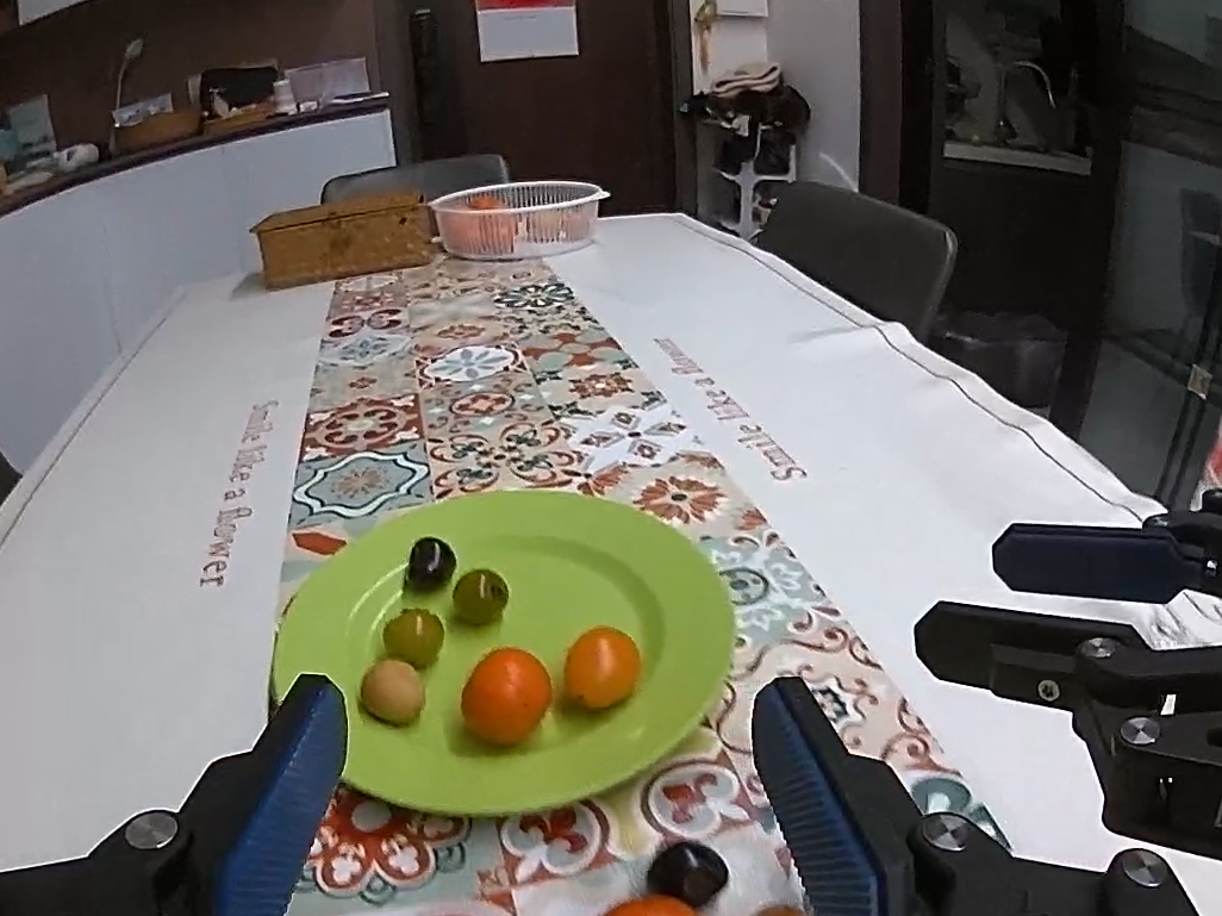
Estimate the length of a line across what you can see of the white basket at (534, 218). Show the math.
Actual span: about 23.7 cm
Edge pixels: (437, 227), (597, 213)
Span in pixels = sqrt((597 - 437)^2 + (227 - 213)^2) = 161 px
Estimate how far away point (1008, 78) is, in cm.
212.6
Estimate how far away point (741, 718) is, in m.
0.308
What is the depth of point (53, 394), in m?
1.376
